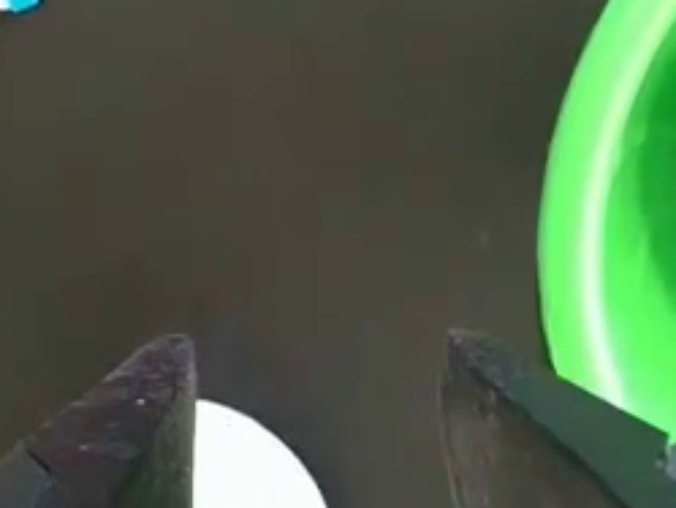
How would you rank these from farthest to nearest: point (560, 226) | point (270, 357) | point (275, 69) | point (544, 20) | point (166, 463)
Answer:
1. point (270, 357)
2. point (275, 69)
3. point (544, 20)
4. point (560, 226)
5. point (166, 463)

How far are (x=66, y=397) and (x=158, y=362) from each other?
0.27 m

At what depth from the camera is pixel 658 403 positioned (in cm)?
16.9

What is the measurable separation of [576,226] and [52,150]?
0.23 metres

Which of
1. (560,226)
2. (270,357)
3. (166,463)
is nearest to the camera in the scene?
(166,463)

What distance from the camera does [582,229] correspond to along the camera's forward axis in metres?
0.15

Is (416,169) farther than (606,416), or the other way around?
(416,169)

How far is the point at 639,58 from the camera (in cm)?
14.4

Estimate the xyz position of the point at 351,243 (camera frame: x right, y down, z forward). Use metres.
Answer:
(0.004, -0.004, 0.303)

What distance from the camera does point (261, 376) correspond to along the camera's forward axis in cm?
32.3

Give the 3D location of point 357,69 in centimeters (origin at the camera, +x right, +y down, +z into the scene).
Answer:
(0.6, -6.1, 28.9)

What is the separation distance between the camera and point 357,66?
0.947ft

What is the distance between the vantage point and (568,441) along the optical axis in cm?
7.8

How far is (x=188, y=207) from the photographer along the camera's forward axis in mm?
314

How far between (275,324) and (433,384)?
0.192ft

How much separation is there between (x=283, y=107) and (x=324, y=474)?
0.13 m

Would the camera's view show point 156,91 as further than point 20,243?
No

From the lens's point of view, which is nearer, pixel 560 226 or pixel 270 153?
pixel 560 226

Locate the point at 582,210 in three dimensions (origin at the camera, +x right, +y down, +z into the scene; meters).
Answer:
(0.040, -0.007, 0.150)

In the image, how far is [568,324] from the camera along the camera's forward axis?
0.15 meters

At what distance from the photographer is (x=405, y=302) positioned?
30.4 cm

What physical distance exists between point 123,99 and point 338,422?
13.9cm

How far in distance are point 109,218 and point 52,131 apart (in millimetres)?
39
